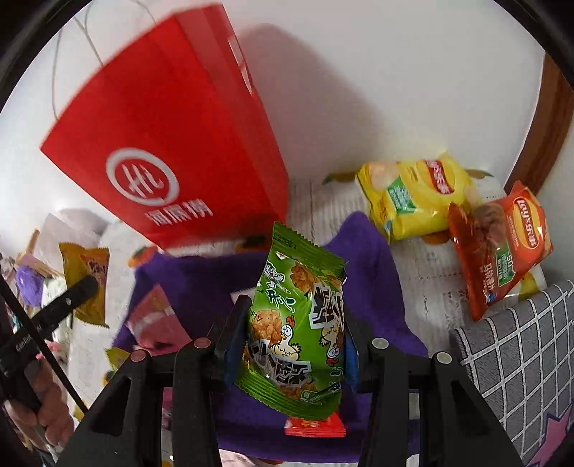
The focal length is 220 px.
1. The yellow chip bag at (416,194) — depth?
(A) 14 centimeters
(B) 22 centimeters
(B) 22 centimeters
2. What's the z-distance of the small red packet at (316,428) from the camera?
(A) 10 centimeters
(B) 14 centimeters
(B) 14 centimeters
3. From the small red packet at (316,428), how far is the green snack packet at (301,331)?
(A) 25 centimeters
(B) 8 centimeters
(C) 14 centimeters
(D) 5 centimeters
(C) 14 centimeters
